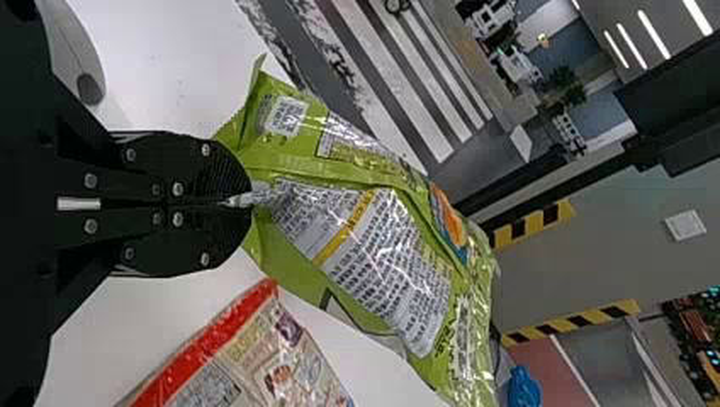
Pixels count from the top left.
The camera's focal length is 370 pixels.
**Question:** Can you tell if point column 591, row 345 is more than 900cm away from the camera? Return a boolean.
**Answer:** False

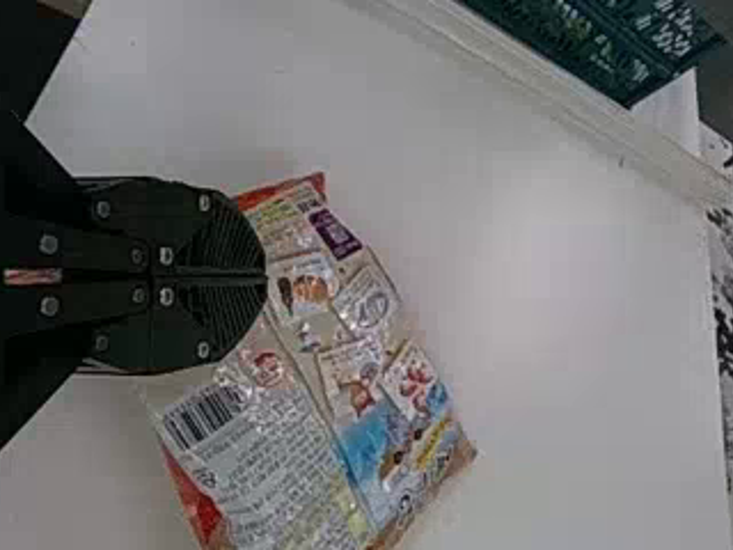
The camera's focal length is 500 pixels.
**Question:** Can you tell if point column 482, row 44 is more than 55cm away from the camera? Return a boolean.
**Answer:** False

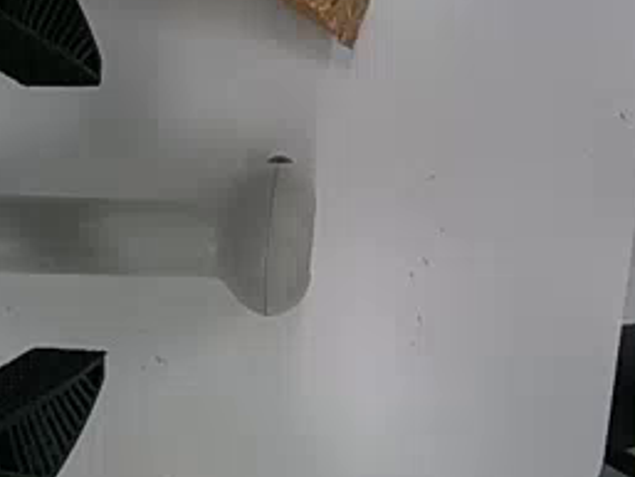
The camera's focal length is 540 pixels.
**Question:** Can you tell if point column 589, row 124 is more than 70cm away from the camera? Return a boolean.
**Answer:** False

